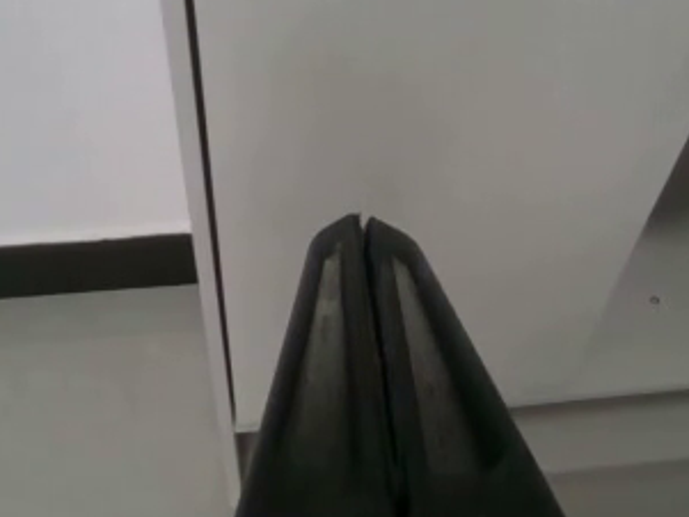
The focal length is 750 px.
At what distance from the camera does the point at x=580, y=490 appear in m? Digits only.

0.738

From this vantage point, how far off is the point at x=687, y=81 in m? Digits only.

0.398

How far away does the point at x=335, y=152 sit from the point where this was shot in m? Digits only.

0.388

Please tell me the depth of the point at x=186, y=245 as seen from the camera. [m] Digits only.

0.793

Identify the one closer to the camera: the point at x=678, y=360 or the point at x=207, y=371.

point at x=678, y=360

